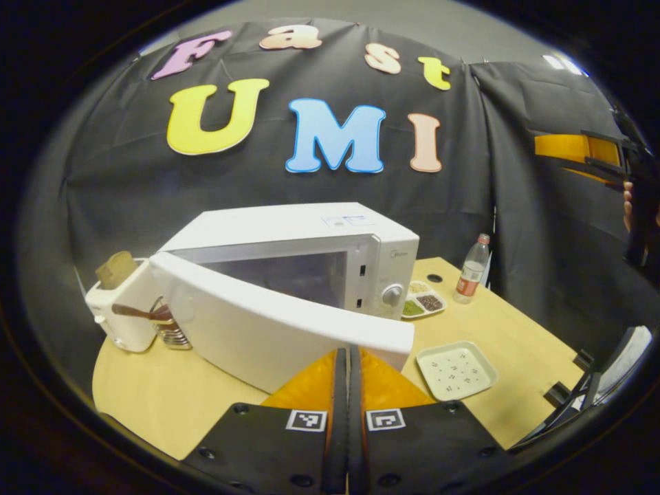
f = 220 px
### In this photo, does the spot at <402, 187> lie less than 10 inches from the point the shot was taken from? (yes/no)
no

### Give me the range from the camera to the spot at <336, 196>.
Its depth is about 28.3 inches.

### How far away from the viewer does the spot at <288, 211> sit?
Roughly 18.5 inches from the viewpoint.

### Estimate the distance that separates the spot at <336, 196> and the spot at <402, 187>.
It comes to 10.5 inches.

